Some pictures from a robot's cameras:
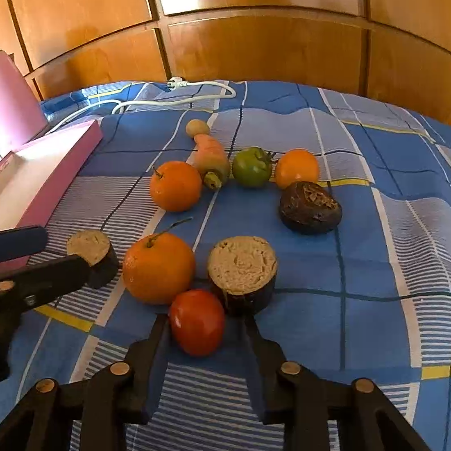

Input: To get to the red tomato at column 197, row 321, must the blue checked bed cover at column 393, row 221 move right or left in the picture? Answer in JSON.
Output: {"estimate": "left"}
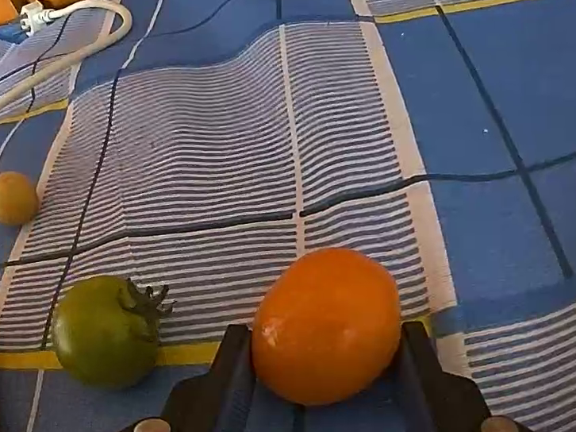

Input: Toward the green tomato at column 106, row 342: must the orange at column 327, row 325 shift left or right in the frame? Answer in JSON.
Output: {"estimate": "left"}
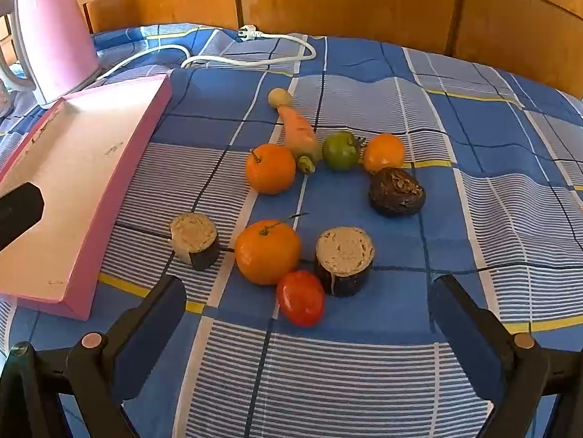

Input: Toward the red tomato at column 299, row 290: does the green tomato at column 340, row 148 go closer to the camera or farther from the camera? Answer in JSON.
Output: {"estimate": "closer"}
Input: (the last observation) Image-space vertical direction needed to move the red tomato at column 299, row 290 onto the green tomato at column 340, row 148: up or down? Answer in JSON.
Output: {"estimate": "up"}
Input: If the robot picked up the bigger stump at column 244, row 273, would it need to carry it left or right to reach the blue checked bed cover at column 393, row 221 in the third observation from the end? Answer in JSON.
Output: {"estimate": "right"}
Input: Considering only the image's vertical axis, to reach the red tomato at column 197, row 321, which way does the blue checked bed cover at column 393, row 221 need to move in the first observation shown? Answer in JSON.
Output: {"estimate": "down"}
